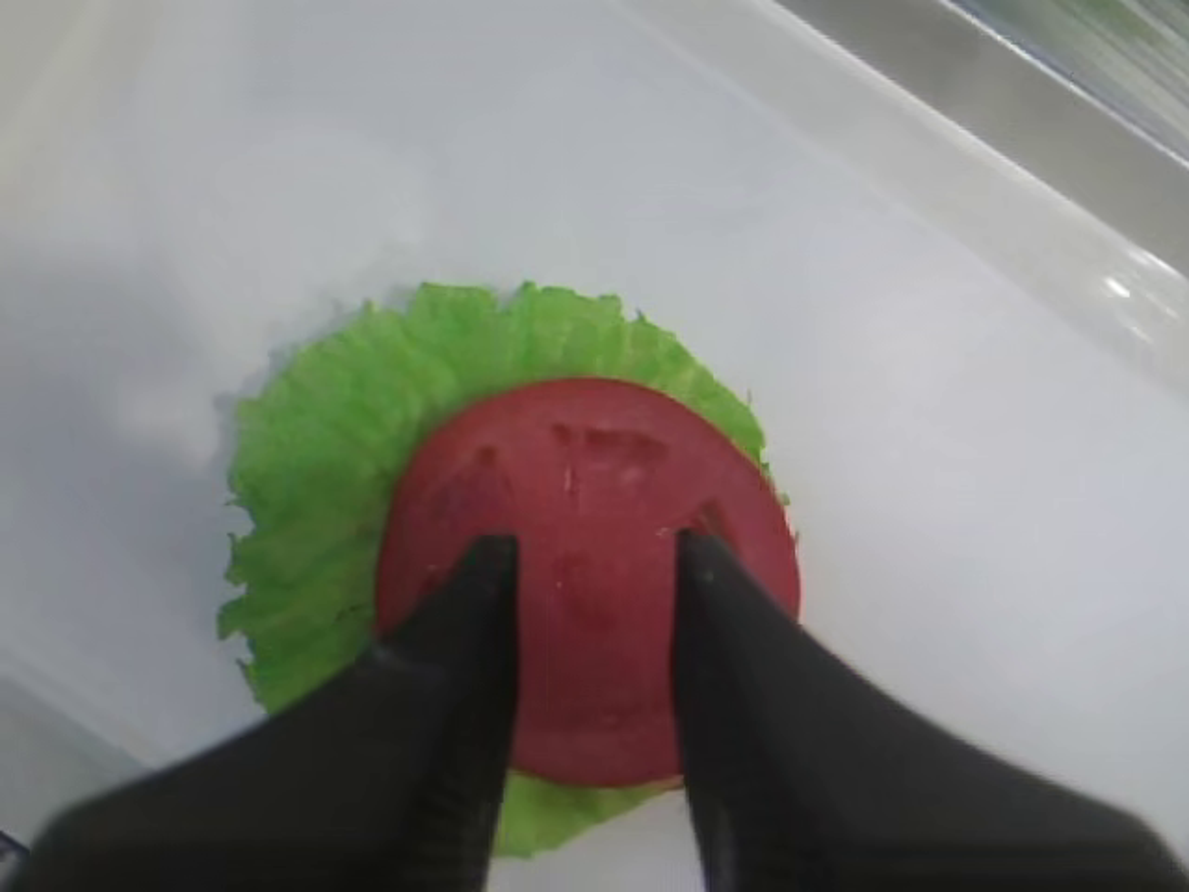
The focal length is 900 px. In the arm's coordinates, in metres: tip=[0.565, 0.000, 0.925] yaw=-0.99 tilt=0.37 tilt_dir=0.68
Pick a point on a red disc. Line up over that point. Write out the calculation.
Red disc: at (586, 484)
Spot straight below the gripper: (606, 542)
Gap right in the image ≈ -0.005 m
Gap up in the image ≈ 0.011 m
Image right, in the arm's axes = (cos(yaw), sin(yaw)) = (cos(-0.99), sin(-0.99)) = (0.549, -0.836)
Image up, in the arm's axes = (-sin(yaw), cos(yaw)) = (0.836, 0.549)
Move = gap right × image right + gap up × image up = -0.005 × (0.549, -0.836) + 0.011 × (0.836, 0.549) = (0.006, 0.010) m
New position = tip + move = (0.565, 0.000) + (0.006, 0.010) = (0.571, 0.010) m
Distance to move = √(0.006² + 0.010²) = 0.012 m
Lined up already (within 0.02 m)? 0.012 < 0.02, so yes
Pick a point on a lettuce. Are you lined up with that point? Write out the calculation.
Lettuce: at (305, 472)
Spot straight below the gripper: (606, 542)
Gap right in the image ≈ -0.062 m
Gap up in the image ≈ 0.012 m
Image right, in the arm's axes = (cos(yaw), sin(yaw)) = (cos(-0.99), sin(-0.99)) = (0.549, -0.836)
Image up, in the arm's axes = (-sin(yaw), cos(yaw)) = (0.836, 0.549)
Move = gap right × image right + gap up × image up = -0.062 × (0.549, -0.836) + 0.012 × (0.836, 0.549) = (-0.024, 0.058) m
New position = tip + move = (0.565, 0.000) + (-0.024, 0.058) = (0.541, 0.058) m
Distance to move = √((-0.024)² + 0.058²) = 0.063 m
Lined up (within 0.02 m)? 0.063 ≥ 0.02, so no
